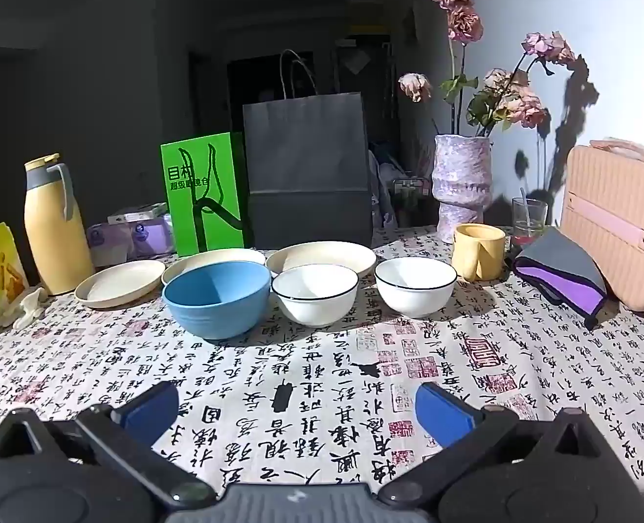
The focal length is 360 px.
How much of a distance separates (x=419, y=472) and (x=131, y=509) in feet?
0.17

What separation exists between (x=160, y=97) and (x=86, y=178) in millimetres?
1019

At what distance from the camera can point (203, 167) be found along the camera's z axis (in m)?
0.77

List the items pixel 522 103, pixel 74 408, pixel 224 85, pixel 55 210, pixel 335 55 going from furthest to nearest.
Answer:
1. pixel 224 85
2. pixel 335 55
3. pixel 55 210
4. pixel 522 103
5. pixel 74 408

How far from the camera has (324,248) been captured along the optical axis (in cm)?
73.8

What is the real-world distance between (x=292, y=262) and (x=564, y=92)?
851 millimetres

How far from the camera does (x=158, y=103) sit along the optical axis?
2637mm

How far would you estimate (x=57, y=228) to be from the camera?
0.64 metres

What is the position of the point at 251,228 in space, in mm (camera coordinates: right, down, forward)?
(-165, -79, 848)

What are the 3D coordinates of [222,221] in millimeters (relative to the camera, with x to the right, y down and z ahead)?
(-224, -94, 805)

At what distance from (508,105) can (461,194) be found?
223mm

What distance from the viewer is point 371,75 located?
3010mm

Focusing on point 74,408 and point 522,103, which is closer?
point 74,408

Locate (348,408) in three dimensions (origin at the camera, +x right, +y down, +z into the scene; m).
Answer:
(0.027, 0.144, 0.339)

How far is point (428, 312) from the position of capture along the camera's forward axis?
1.560ft

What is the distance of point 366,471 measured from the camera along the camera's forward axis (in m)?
0.26

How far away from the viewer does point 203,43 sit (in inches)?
140.10

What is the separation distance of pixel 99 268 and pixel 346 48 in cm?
300.9

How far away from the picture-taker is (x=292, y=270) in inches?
21.05

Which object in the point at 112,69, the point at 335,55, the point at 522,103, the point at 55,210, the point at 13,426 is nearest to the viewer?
the point at 13,426

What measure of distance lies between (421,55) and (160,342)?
2371 mm

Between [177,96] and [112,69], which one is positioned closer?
[112,69]
